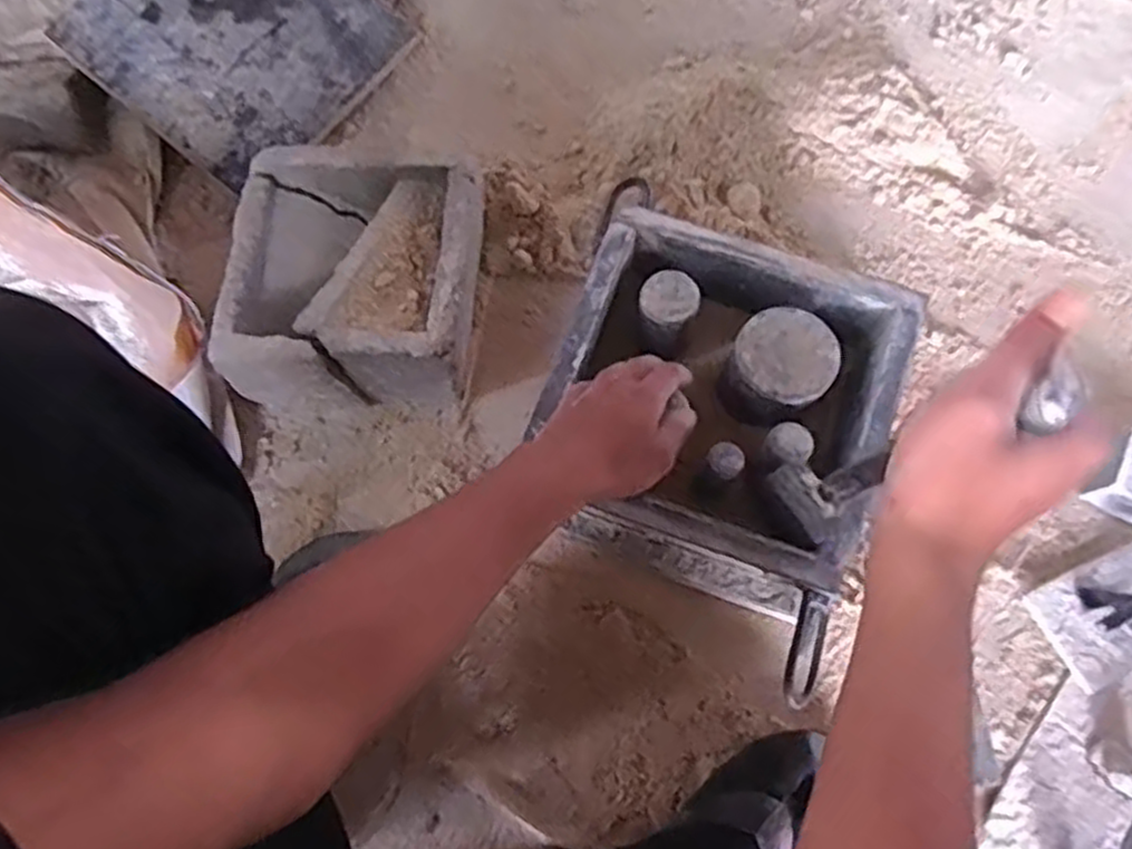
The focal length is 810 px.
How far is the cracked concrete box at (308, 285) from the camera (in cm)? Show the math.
Edge pixels: (221, 283), (478, 283)
Physical size ≈ 22.4 cm
Size in pixels = 478 - 221 = 257 px
Depth = focal length × physical size / size in pixels = 810 × 22.4 / 257 = 70.6 cm
